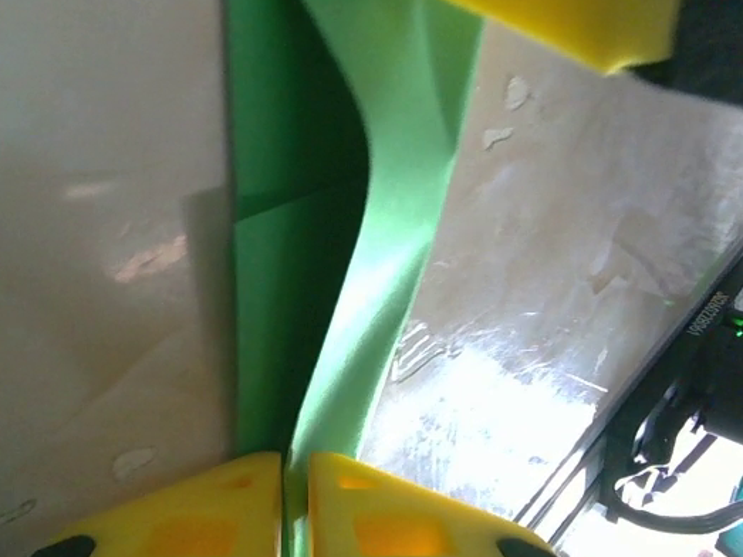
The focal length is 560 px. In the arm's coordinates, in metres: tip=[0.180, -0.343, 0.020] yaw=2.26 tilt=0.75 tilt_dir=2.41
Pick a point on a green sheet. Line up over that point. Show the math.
Green sheet: pixel (351, 73)
Where the gripper would land: (272, 462)
Offset right in the picture ≈ 0.009 m
Offset up in the picture ≈ 0.064 m
Picture right, in the arm's axes = (cos(yaw), sin(yaw)) = (cos(2.26), sin(2.26)) = (-0.636, 0.772)
Picture up, in the arm's axes = (-sin(yaw), cos(yaw)) = (-0.772, -0.636)
Move = offset right · picture right + offset up · picture up = 0.009 · (-0.636, 0.772) + 0.064 · (-0.772, -0.636) = (-0.055, -0.034) m
New position = tip + move = (0.180, -0.343) + (-0.055, -0.034) = (0.125, -0.377) m
Distance to move = √((-0.055)² + (-0.034)²) = 0.065 m
Lined up already (within 0.02 m)? 0.065 ≥ 0.02, so no
